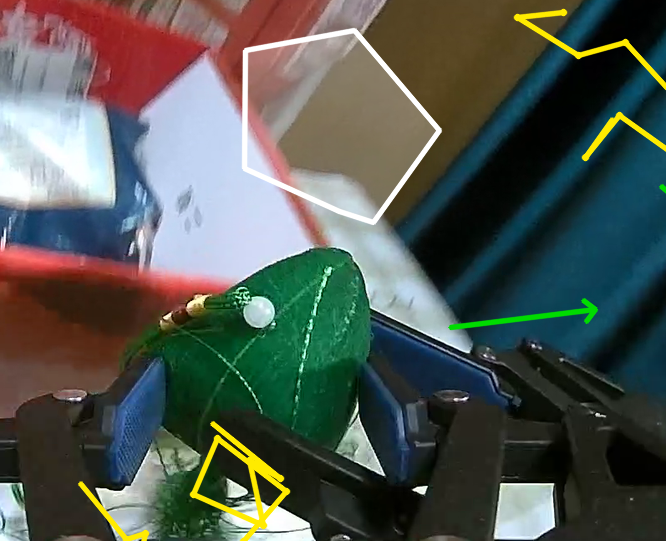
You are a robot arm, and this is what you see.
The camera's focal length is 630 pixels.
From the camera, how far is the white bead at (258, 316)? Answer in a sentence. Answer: It's about 5.5 in away.
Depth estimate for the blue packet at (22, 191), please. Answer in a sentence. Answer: The blue packet at (22, 191) sits about 10.0 in away.
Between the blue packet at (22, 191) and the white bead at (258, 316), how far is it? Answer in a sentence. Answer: They're about 6.8 in apart.
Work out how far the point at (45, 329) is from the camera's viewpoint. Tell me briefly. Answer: Somewhere near 7.6 in.
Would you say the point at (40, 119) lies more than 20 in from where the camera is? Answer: No
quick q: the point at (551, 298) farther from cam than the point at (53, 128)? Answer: Yes
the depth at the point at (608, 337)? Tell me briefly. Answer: 21.3 in or so.
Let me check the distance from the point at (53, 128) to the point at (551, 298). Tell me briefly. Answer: Estimated: 18.7 in.
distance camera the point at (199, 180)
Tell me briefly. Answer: 13.7 in from the camera.
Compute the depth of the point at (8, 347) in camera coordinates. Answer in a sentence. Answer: Its depth is about 7.5 in.
